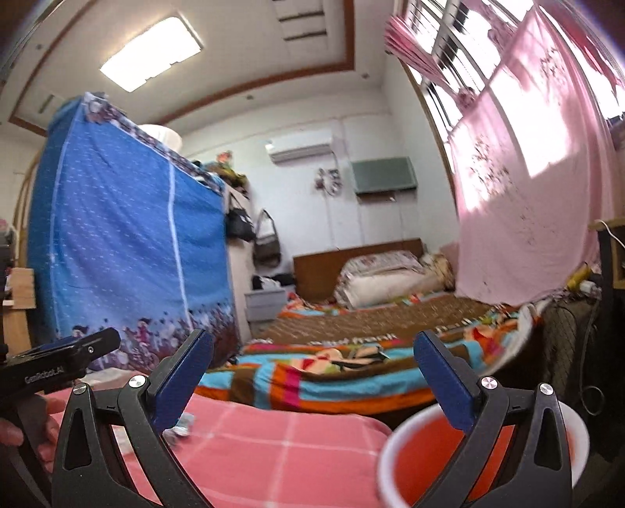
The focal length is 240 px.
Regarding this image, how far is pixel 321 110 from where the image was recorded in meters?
2.750

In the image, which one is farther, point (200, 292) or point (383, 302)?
point (383, 302)

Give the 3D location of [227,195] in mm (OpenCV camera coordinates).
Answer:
(-759, -606, 2068)

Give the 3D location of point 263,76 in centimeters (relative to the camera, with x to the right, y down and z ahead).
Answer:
(-60.0, -237.9, 238.6)

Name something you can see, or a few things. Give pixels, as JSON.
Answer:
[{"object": "red bin", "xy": [414, 469]}]

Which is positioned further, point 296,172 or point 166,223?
point 296,172

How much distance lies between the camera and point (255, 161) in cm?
282.9

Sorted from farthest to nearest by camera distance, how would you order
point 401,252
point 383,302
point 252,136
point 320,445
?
point 252,136 > point 401,252 > point 383,302 > point 320,445

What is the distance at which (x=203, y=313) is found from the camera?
4.550 feet

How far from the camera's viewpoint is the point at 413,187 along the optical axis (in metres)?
2.449

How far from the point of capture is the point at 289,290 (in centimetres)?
233.8

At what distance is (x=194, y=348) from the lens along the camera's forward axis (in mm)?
97

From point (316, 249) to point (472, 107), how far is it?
81.82 inches

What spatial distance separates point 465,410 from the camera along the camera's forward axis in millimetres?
62

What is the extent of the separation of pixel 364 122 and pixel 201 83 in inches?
87.38

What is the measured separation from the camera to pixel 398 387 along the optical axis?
1.670 feet

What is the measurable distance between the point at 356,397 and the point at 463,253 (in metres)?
1.428

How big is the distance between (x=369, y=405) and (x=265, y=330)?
96.9 centimetres
